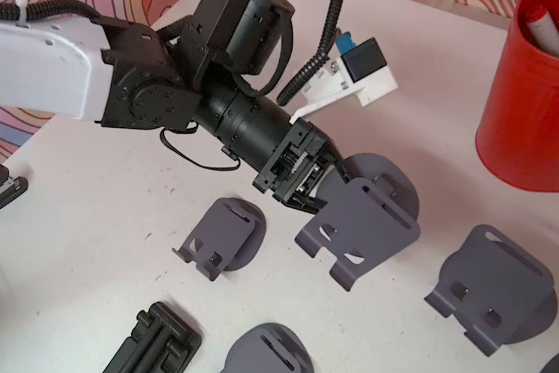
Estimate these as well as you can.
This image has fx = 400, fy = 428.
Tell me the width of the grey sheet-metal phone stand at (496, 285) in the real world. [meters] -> 0.101 meters.
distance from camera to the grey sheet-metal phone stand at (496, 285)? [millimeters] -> 309 millimeters.
